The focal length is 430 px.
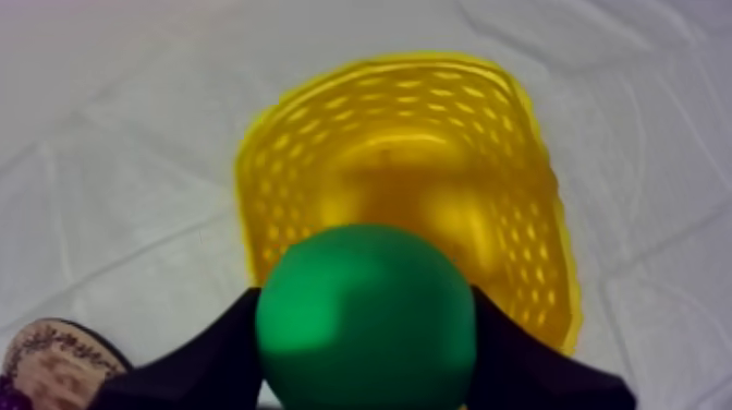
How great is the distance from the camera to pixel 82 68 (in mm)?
381

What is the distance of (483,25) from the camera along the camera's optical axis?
340mm

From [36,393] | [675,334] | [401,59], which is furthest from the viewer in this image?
[36,393]

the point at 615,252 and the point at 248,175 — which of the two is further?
the point at 615,252

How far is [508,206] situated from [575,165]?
8.5 centimetres

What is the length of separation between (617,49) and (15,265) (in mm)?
679

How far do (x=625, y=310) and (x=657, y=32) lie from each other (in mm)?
268

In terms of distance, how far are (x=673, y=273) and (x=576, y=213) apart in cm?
10.9

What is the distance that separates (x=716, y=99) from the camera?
1.017ft

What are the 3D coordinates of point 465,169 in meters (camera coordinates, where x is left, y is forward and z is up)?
(-0.067, 0.321, 0.029)

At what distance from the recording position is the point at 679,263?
0.295 m

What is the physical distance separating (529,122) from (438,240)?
4.82 inches

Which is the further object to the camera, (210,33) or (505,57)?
(210,33)

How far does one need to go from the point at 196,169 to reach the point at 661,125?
416 mm

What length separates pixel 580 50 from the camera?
329mm

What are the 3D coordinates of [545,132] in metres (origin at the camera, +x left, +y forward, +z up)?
(-0.136, 0.323, 0.061)

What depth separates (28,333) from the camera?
336 millimetres

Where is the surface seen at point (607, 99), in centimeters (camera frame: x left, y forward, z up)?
(-19.9, 32.1, 9.3)

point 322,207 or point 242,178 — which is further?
point 322,207

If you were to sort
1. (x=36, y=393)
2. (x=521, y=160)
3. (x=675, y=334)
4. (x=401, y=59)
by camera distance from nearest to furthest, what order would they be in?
(x=401, y=59), (x=521, y=160), (x=675, y=334), (x=36, y=393)

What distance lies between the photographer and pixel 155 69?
1.207 ft

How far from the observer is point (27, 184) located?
1.212ft

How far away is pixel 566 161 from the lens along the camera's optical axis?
31.8 centimetres
